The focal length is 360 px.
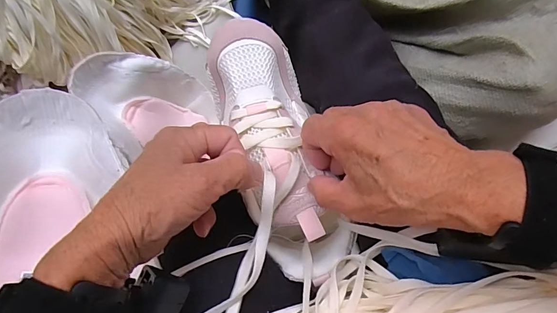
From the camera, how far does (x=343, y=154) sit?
0.23 metres

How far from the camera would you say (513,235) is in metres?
0.18

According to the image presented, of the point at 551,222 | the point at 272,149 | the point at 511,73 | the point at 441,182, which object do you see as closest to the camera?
the point at 551,222

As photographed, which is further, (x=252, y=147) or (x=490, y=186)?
(x=252, y=147)

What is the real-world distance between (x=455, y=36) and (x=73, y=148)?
0.48 meters

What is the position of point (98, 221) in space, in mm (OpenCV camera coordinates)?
(-95, 34, 191)

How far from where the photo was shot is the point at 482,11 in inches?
18.38

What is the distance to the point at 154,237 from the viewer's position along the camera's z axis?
0.648 ft

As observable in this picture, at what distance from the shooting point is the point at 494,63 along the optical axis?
465 mm

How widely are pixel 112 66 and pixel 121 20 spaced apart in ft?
0.51

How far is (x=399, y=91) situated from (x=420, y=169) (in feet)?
0.39

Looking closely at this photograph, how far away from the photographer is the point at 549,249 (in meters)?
0.18

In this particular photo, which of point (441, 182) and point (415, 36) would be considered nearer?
point (441, 182)

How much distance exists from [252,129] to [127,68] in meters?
0.20

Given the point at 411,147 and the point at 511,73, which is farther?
the point at 511,73

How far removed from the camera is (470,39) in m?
0.47

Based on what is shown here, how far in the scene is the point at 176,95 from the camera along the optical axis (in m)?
0.47

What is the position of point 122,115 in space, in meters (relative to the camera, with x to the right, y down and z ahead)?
(-0.178, -0.046, 0.416)

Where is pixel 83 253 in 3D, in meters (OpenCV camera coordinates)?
(-0.096, 0.048, 0.179)

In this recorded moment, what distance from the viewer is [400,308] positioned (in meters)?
0.25

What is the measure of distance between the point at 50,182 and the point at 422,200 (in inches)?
11.58

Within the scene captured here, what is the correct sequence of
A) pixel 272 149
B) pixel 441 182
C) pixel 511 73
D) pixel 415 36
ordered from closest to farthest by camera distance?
pixel 441 182, pixel 272 149, pixel 511 73, pixel 415 36

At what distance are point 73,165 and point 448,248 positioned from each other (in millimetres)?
300
